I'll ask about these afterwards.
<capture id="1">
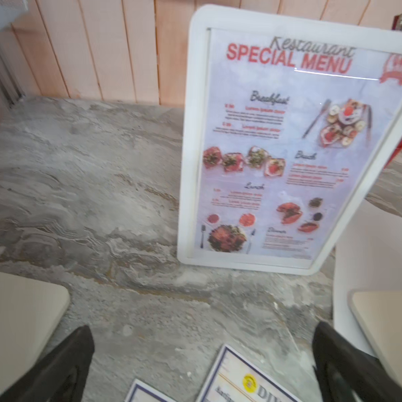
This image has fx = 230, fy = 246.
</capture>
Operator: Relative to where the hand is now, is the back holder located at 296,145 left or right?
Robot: right
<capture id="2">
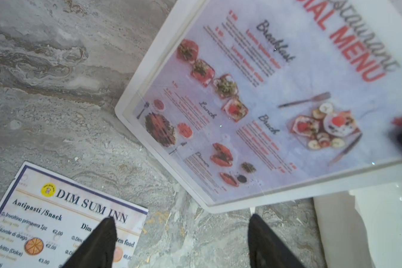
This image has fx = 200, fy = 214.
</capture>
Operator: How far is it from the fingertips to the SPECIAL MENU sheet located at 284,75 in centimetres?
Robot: 9.5 cm
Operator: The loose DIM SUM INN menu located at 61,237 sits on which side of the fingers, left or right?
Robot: left
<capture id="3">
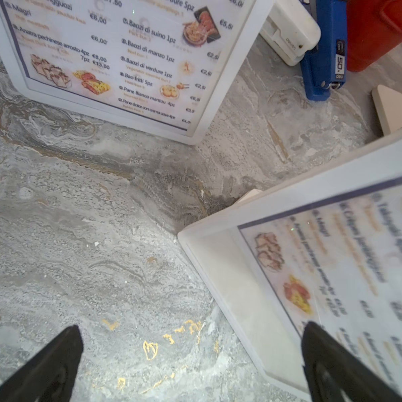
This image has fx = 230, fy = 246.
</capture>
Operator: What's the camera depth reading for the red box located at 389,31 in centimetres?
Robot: 25.2 cm
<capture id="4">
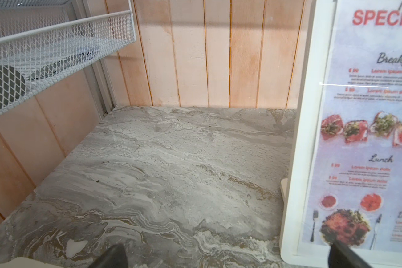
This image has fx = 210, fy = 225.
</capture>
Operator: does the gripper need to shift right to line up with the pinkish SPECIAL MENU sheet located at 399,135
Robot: yes
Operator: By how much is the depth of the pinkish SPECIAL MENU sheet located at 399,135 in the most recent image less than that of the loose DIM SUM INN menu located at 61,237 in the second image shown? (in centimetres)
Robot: 4.9 cm
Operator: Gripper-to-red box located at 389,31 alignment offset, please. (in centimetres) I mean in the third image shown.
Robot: 22.3 cm right / 13.7 cm up
